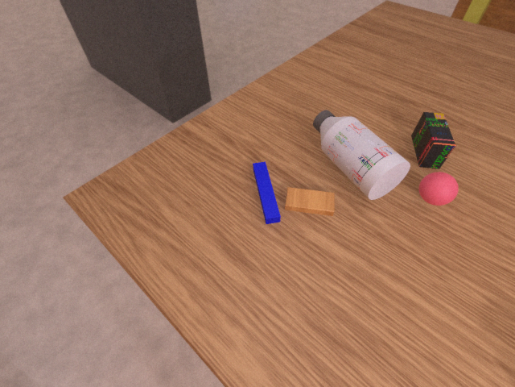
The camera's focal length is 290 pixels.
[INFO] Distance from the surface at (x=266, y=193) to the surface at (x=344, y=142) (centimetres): 11.3
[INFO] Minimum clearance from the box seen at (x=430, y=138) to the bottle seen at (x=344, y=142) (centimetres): 5.1
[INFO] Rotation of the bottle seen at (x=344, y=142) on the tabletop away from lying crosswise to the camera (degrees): 62
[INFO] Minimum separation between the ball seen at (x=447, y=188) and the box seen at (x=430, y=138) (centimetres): 3.3
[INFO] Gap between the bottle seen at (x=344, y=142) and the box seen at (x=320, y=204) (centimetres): 2.7
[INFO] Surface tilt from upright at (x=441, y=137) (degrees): 90
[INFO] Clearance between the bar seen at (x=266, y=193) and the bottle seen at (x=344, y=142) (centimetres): 7.7
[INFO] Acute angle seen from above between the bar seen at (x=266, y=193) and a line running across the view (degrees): 80
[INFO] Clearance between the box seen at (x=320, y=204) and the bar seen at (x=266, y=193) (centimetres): 0.9
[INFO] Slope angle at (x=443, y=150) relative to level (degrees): 90
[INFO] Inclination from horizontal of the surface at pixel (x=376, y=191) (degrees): 90
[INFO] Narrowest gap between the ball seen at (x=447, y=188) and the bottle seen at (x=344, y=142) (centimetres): 1.9
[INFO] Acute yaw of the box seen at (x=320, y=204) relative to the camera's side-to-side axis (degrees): 9
